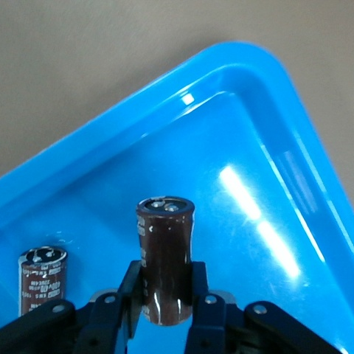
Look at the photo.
Please compare the tray located at x=257, y=184 and the dark brown electrolytic capacitor located at x=165, y=251 and say which is nearer to the camera.
(1) the dark brown electrolytic capacitor
(2) the tray
=> (1) the dark brown electrolytic capacitor
Can you estimate how far the dark brown electrolytic capacitor located at x=165, y=251 is from the tray located at x=257, y=184?
(1) 407 millimetres
(2) 95 millimetres
(3) 251 millimetres
(4) 154 millimetres
=> (2) 95 millimetres
Estimate the camera's range to pixel x=104, y=71.
(1) 189 millimetres
(2) 42 millimetres
(3) 89 millimetres
(4) 20 millimetres
=> (1) 189 millimetres
Pixel x=296, y=38 — depth?
(1) 188 millimetres
(2) 709 millimetres
(3) 365 millimetres
(4) 97 millimetres
=> (1) 188 millimetres
Need depth of pixel x=212, y=174 from the camera.
(1) 199 millimetres
(2) 359 millimetres
=> (1) 199 millimetres
I want to know how far pixel x=60, y=122 is from pixel x=55, y=40.
(1) 51 millimetres
(2) 76 millimetres
=> (1) 51 millimetres
Straight-line distance, pixel x=142, y=106 to pixel x=104, y=71?
(1) 143 millimetres
(2) 49 millimetres
(3) 70 millimetres
(4) 100 millimetres
=> (2) 49 millimetres
